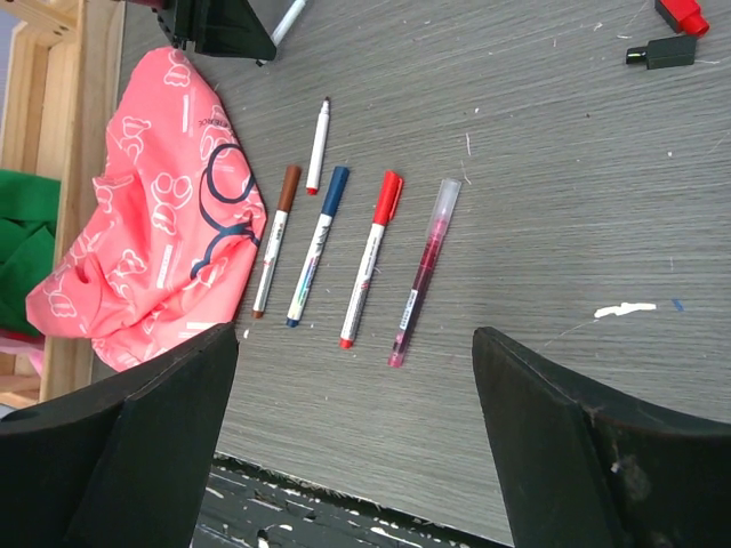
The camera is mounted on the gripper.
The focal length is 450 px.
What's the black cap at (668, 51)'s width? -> That'd be about 1.5 cm.
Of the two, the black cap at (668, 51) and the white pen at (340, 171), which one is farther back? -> It would be the white pen.
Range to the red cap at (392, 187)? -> Maybe 34.2 cm.
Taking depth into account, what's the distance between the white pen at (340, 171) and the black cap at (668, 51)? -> That's roughly 22.7 cm.
